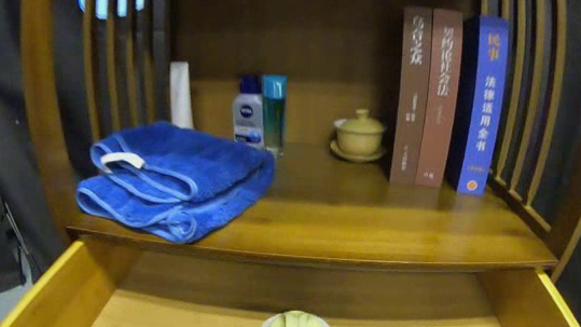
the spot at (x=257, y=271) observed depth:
435 mm
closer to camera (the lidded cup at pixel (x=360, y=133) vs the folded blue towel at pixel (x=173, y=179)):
the folded blue towel
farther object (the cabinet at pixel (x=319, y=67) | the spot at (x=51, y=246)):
the spot at (x=51, y=246)
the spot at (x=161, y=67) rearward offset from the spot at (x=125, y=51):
96 mm
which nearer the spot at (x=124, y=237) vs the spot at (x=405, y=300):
the spot at (x=124, y=237)
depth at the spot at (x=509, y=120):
408 mm
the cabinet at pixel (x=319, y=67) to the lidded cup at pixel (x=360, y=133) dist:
154 mm
